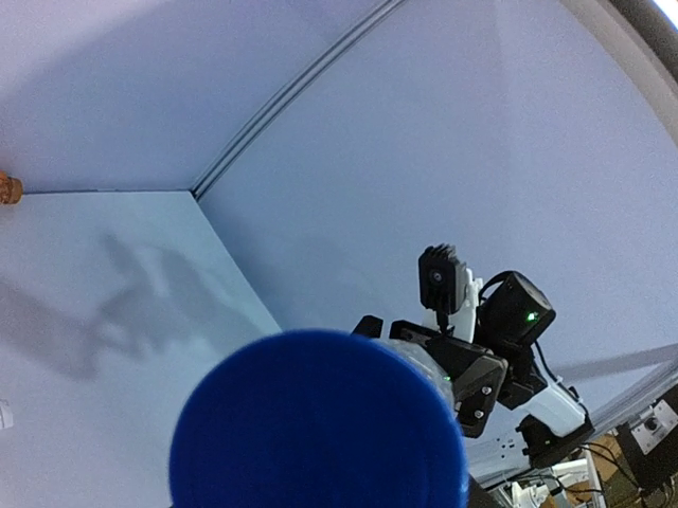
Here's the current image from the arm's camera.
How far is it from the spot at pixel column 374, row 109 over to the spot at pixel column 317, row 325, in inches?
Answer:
approx. 19.2 inches
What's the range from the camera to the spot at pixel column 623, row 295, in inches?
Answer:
approx. 22.6 inches
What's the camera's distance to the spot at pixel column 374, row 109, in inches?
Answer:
approx. 27.9 inches
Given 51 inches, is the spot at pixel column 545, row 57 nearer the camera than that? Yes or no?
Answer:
yes
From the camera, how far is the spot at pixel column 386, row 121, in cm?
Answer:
approx. 70.4 centimetres
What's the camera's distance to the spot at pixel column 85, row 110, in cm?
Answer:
approx. 41.9 centimetres
